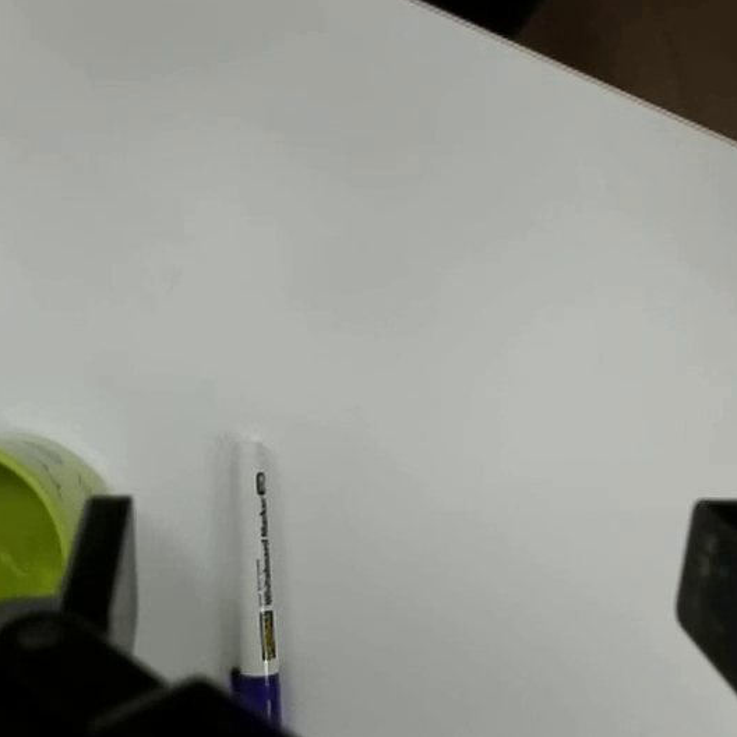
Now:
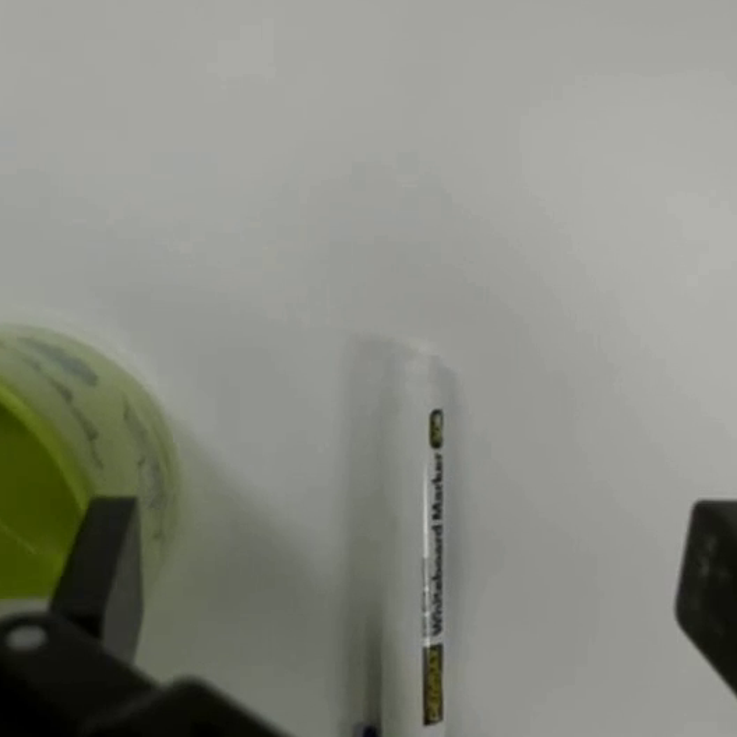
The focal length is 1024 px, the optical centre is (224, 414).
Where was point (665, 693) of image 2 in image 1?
[410, 636]
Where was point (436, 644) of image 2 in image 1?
[267, 610]
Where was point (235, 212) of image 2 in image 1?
[141, 360]
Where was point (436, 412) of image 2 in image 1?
[260, 474]
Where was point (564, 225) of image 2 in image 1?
[330, 361]
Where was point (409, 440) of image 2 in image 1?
[245, 490]
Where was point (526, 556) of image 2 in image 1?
[323, 556]
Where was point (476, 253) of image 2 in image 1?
[281, 379]
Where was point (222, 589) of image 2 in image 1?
[143, 586]
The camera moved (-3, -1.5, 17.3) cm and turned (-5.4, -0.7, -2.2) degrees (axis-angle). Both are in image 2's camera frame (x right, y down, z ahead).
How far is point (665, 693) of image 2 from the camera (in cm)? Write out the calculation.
Same point in image 1: (410, 636)
Lens distortion: small
Without the rotation = (410, 636) rotated by (5.4, 0.7, 2.2) degrees = (413, 544)
Parallax in x = 413 - 665 = -252 px
Pixels from centre = 413 - 224 = 189 px
Depth = (focal length * move right - pixels from centre * move ahead) / parallax = (1024 * (-3) - 189 * 17.3) / (-252) = (-3072 - 3269.7) / (-252) = -6341.7 / (-252) = 25.2 cm
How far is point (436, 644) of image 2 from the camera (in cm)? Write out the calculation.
Same point in image 1: (267, 610)
Lens distortion: small
Without the rotation = (267, 610) rotated by (5.4, 0.7, 2.2) degrees = (273, 513)
Parallax in x = 273 - 436 = -163 px
Pixels from centre = 273 - 224 = 49 px
Depth = (focal length * move right - pixels from centre * move ahead) / parallax = (1024 * (-3) - 49 * 17.3) / (-163) = (-3072 - 847.7) / (-163) = -3919.7 / (-163) = 24.0 cm
